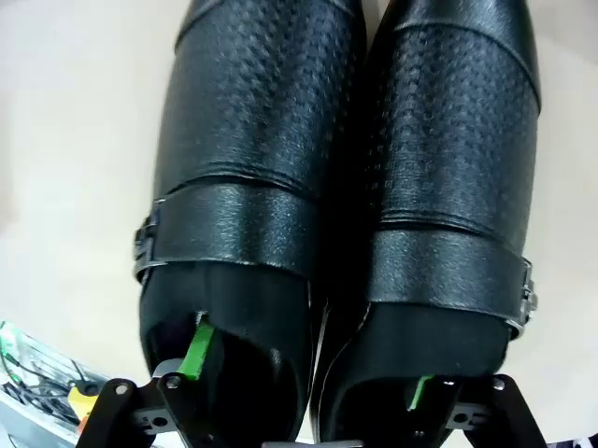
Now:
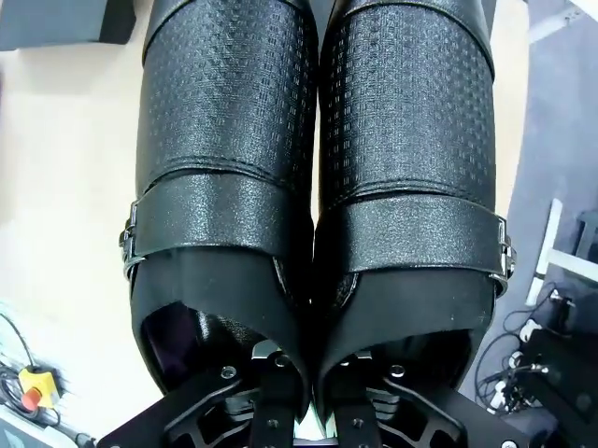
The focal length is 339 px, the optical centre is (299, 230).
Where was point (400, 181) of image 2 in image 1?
moved
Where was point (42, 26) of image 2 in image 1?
out of view
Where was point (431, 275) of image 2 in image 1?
moved
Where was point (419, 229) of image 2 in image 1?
moved
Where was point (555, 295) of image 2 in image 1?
out of view
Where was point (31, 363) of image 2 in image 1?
[81, 376]
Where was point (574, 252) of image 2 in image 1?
out of view
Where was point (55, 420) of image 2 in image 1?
hidden
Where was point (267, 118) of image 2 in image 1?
moved
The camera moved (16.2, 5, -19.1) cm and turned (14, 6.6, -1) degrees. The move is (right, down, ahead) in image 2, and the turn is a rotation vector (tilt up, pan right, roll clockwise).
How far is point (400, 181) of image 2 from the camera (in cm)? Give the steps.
In image 1: it moved, so can't triangulate
Depth by eye ≈ 9.6 cm
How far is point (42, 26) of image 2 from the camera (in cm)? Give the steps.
In image 1: out of view, so can't triangulate
Depth by eye ≈ 26.1 cm
